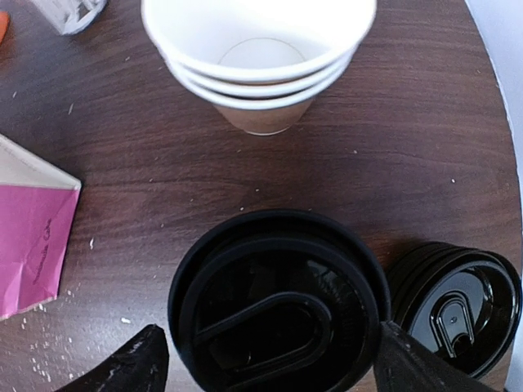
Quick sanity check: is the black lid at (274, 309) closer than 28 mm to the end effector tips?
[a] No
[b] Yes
[b]
